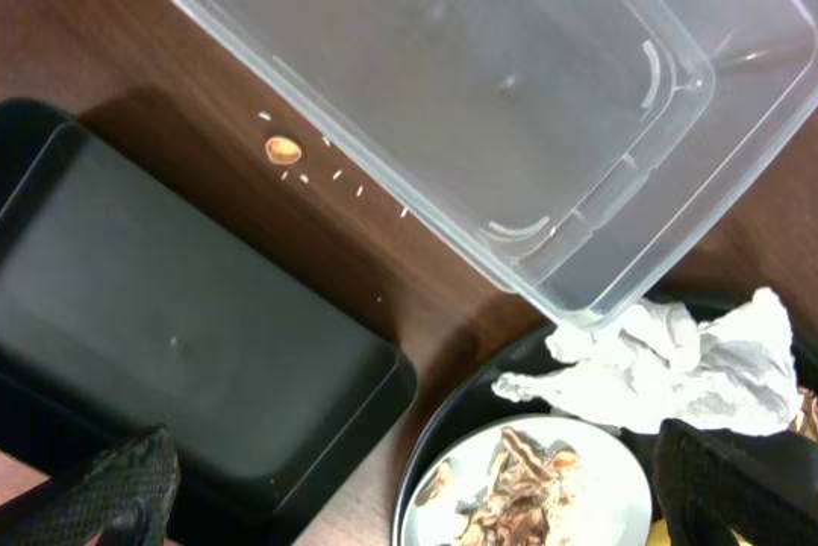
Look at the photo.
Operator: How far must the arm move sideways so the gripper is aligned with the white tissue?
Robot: 15.7 cm right
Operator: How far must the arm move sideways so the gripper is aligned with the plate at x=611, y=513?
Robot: 14.4 cm right
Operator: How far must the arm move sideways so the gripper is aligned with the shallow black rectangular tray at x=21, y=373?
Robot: 25.7 cm left
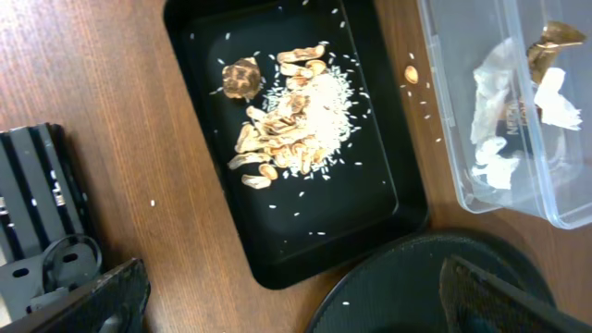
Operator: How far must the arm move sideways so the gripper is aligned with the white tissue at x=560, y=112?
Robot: 31.1 cm right
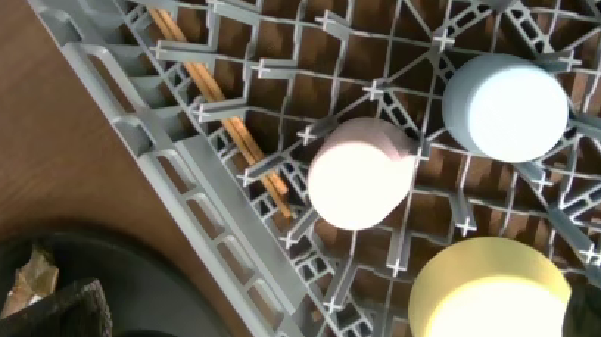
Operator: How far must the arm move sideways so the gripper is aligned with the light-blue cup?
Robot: 9.9 cm right
